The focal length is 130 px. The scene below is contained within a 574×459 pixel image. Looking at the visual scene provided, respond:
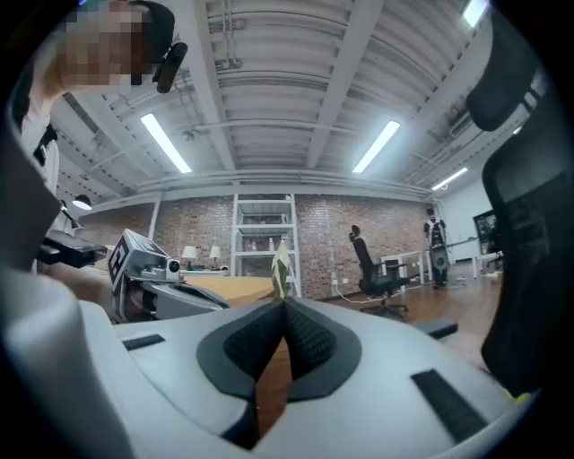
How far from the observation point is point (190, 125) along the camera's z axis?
5.061 feet

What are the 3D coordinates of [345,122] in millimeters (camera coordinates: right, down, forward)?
(988, -1734, 1786)

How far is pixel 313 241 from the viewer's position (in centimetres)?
263.9

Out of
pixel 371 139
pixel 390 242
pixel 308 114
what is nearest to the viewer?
pixel 308 114

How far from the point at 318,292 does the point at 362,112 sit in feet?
10.541

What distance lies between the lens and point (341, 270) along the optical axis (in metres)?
2.527

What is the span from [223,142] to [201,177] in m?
1.069

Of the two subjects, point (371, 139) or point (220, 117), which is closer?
point (220, 117)

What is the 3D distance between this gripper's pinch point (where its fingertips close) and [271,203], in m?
2.126

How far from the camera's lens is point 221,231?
2.486 metres

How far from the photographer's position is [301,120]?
5.896 feet

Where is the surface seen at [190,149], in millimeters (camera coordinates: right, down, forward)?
(-1750, -1442, 1977)

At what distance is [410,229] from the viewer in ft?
9.764

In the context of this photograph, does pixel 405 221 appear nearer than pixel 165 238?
No

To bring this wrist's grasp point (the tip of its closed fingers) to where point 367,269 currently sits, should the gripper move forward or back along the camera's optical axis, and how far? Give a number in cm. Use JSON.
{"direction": "forward", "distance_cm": 125.5}

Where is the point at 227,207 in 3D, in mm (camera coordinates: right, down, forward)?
(-1198, -410, 2633)

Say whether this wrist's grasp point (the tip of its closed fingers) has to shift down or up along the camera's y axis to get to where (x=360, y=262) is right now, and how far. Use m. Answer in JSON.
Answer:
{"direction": "down", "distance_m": 0.366}

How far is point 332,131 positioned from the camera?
197.0 cm

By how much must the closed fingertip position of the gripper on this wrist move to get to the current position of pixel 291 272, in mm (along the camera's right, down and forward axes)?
(115, 743, 2179)

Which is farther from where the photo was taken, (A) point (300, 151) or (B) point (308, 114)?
(A) point (300, 151)

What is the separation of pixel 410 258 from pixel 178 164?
488.1 cm

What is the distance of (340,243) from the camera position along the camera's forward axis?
8.795 ft

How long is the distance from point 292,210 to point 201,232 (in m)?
1.840

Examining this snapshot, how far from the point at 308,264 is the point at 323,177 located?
5.911ft

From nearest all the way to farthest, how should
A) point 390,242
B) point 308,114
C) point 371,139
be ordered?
point 308,114
point 371,139
point 390,242

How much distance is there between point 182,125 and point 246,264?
102.72 inches

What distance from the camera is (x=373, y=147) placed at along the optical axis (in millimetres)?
1613
